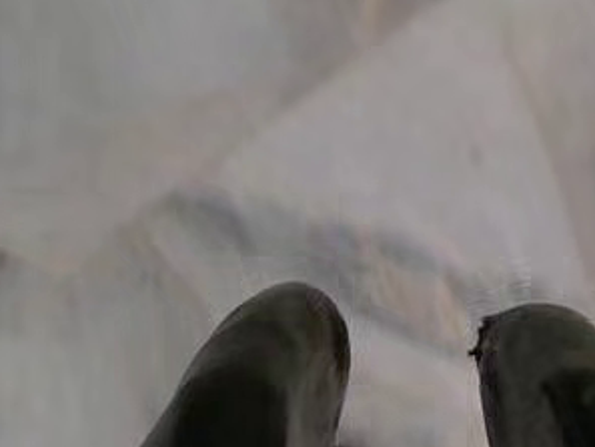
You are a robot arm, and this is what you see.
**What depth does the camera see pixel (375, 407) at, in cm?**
65.7 cm

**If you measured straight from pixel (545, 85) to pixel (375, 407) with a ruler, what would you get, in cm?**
30.6 cm

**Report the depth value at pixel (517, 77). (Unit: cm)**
67.8 cm

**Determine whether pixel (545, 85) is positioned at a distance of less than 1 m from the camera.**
yep

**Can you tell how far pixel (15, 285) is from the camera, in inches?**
27.8 in

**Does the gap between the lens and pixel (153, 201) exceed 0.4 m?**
yep

